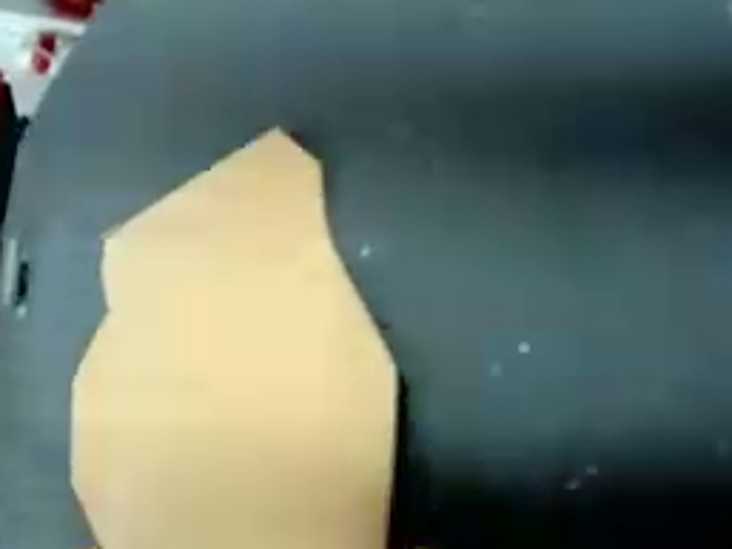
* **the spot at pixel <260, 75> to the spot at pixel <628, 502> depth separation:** 12.2 cm
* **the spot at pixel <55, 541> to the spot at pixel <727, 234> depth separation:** 28.5 cm
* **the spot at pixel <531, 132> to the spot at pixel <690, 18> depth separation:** 2.9 cm
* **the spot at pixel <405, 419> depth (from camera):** 14.6 cm
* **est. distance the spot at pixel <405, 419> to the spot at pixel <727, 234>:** 8.8 cm
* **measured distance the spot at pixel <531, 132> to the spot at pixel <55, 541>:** 43.9 cm
